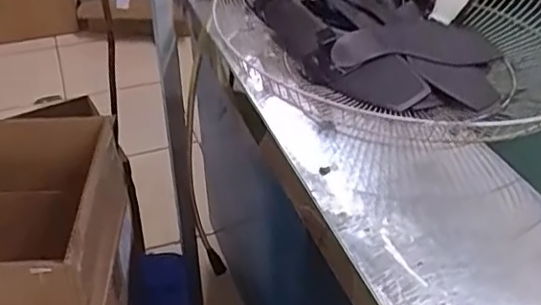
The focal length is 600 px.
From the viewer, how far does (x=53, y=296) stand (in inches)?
26.34

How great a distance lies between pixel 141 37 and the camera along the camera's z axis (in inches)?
79.28

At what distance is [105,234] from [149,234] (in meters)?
0.716

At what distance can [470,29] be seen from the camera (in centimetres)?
76.2

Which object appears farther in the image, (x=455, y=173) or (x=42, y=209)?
(x=42, y=209)

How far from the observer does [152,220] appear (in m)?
1.454

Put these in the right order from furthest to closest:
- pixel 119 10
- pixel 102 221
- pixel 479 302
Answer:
pixel 119 10, pixel 102 221, pixel 479 302

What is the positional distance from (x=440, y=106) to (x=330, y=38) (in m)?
0.141

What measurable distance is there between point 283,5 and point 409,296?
417 mm

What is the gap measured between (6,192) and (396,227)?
0.636 metres

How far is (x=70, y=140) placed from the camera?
0.822 metres

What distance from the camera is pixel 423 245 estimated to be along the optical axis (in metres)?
0.506

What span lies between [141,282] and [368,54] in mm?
719

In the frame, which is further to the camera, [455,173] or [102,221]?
[102,221]

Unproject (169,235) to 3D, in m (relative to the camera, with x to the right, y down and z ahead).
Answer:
(-0.248, 0.203, 1.469)

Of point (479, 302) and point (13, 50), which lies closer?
point (479, 302)

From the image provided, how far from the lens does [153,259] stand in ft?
3.830

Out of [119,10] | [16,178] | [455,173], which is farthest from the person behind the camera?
[119,10]

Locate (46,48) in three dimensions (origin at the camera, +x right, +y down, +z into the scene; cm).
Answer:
(-82.2, -38.0, 214.1)

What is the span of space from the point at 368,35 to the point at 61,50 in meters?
1.778

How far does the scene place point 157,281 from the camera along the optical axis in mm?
1187

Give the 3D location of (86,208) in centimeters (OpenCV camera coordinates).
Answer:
(-22.0, 6.7, 70.9)

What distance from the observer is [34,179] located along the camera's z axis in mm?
887
